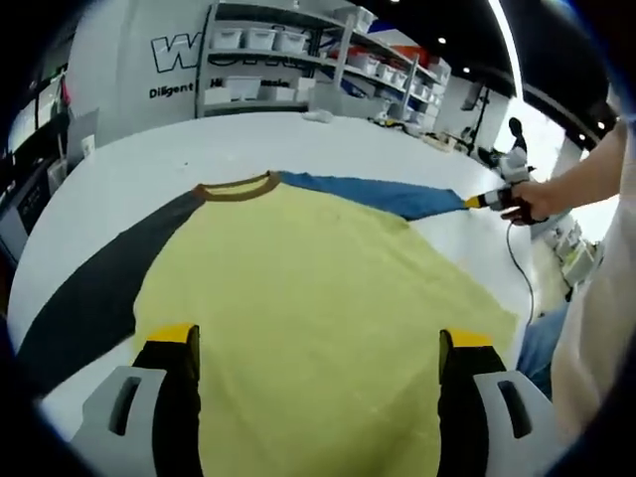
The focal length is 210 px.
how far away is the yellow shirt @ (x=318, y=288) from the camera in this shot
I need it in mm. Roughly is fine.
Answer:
Depth: 192 millimetres.
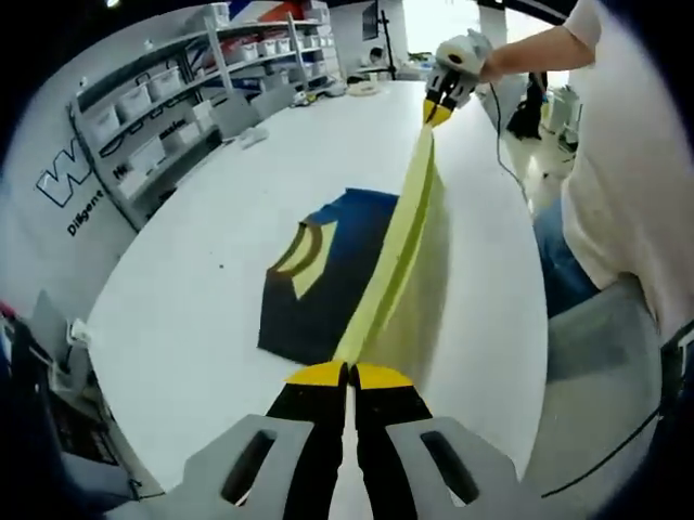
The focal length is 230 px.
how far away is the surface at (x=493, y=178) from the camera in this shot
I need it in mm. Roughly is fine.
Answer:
Depth: 471 millimetres.
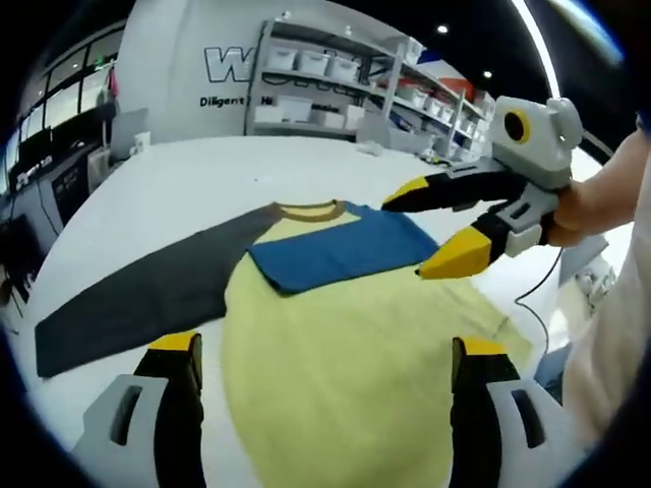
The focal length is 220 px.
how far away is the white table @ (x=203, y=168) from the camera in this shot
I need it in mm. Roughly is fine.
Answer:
Depth: 475 millimetres.
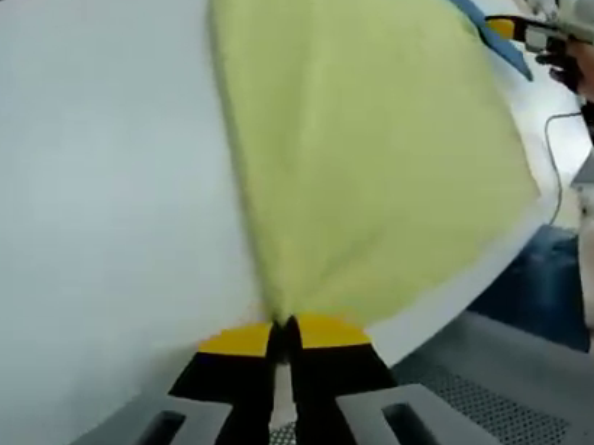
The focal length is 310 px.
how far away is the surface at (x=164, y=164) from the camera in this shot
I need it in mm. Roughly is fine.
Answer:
Depth: 119 millimetres.
